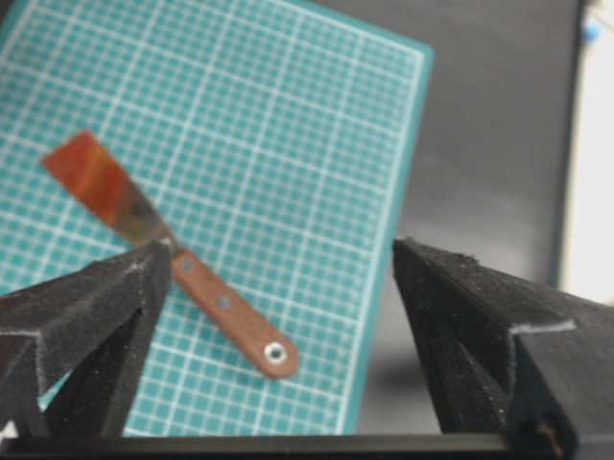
The camera is separated from the scraper @ column 212, row 293 by 36.8 centimetres.
The camera is separated from the spot at pixel column 568, row 243 by 46.7 centimetres.
The camera is separated from the spot at pixel column 141, row 60 by 43.5 centimetres.
The camera is separated from the spot at pixel column 222, row 228 by 40.5 centimetres.
The camera is separated from the spot at pixel column 459, row 33 by 53.2 centimetres.
